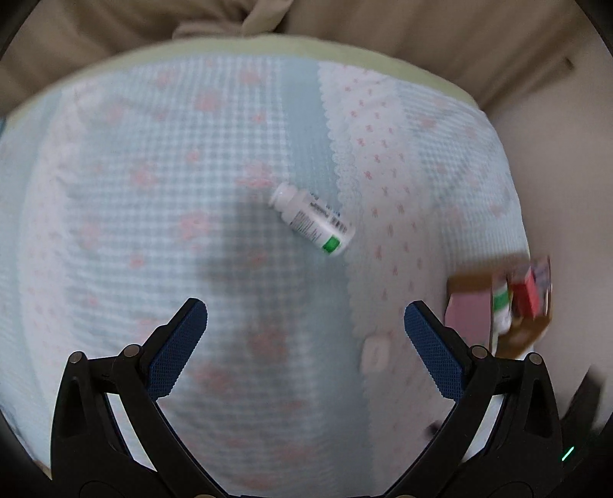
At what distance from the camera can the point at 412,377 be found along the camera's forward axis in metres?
0.314

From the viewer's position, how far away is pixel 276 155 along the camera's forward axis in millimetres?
331

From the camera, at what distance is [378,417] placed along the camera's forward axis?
287 millimetres

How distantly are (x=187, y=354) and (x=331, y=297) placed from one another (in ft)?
0.793

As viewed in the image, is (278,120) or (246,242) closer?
(246,242)

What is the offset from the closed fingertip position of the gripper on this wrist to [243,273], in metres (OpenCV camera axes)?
(-0.081, 0.007, 0.159)

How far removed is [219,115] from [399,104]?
359 mm

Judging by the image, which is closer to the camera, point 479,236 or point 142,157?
point 142,157

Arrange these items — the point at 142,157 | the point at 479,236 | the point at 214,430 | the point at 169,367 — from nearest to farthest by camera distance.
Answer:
1. the point at 169,367
2. the point at 214,430
3. the point at 142,157
4. the point at 479,236

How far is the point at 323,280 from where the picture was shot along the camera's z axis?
312 millimetres

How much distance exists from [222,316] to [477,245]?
1.570 feet

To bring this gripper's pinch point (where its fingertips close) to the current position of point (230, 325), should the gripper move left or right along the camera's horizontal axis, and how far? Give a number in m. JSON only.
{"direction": "left", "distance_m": 0.096}

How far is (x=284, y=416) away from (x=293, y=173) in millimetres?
347

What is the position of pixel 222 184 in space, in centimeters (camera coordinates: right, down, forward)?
(-11.7, -7.6, 30.4)

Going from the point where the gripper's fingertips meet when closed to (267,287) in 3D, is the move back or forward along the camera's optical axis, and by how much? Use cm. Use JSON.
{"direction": "forward", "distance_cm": 16.3}

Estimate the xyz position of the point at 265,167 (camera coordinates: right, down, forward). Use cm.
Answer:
(-6.0, -10.2, 32.4)

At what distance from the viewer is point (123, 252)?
250 mm

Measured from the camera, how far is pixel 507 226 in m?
0.437

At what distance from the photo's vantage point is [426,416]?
0.301 metres

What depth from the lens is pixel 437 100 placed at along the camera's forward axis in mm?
460

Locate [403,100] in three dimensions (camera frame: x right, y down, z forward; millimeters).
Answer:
(210, -306, 424)

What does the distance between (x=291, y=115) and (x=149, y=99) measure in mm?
262

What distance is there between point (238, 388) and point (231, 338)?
2.84 inches

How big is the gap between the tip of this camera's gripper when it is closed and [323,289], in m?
0.183

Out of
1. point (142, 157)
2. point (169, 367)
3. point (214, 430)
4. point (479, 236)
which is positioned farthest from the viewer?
point (479, 236)

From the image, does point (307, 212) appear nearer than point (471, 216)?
Yes

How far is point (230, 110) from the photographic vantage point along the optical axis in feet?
1.074
